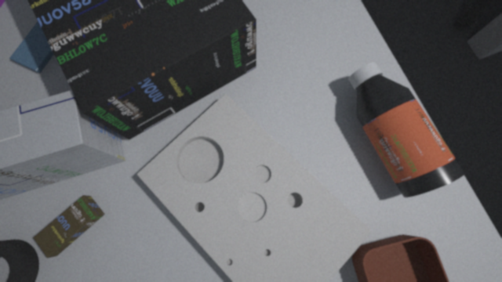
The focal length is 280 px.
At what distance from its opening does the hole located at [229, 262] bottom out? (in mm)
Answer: 4 millimeters
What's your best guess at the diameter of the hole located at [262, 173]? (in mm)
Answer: 18 millimeters
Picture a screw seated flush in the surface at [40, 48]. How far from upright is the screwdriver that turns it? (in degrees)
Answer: 0 degrees
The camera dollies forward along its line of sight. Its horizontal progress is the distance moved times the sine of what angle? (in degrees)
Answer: 15 degrees
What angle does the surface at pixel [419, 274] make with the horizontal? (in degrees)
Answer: 0 degrees
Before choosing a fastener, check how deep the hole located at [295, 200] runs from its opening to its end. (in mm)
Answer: 12 millimeters
